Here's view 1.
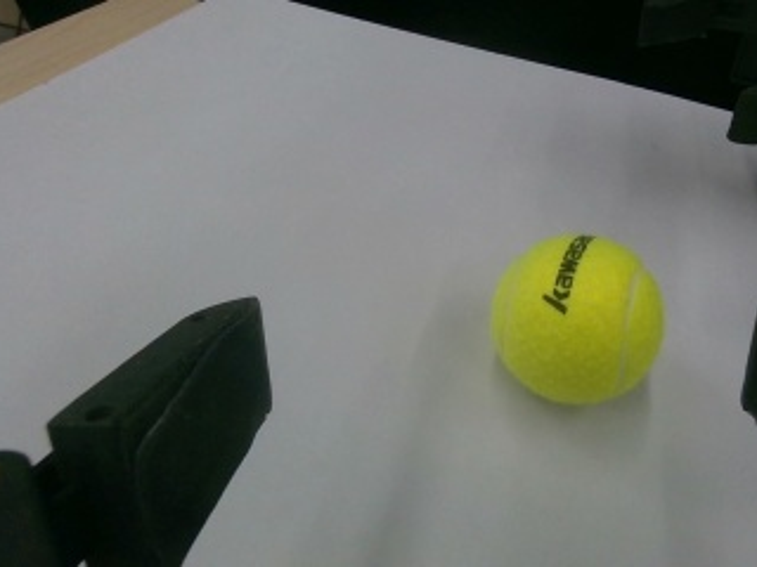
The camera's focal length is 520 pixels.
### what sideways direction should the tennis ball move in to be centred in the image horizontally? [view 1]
left

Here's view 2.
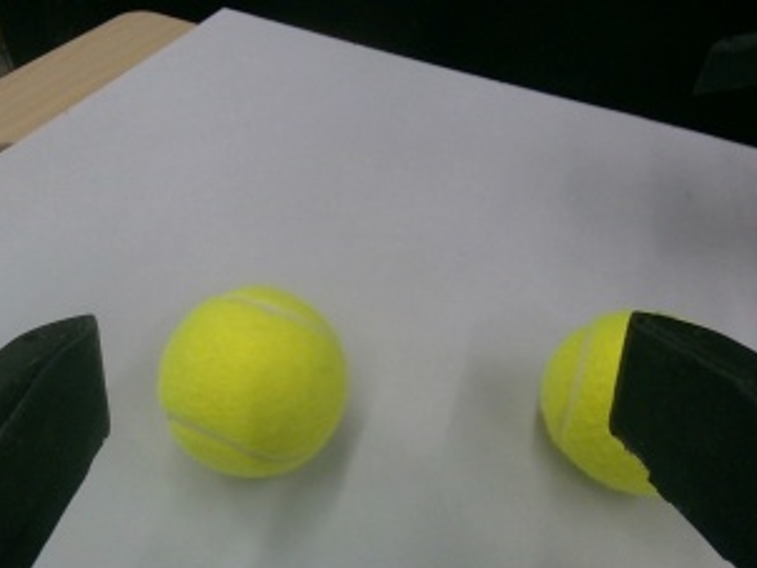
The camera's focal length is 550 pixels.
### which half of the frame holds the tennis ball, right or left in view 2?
left

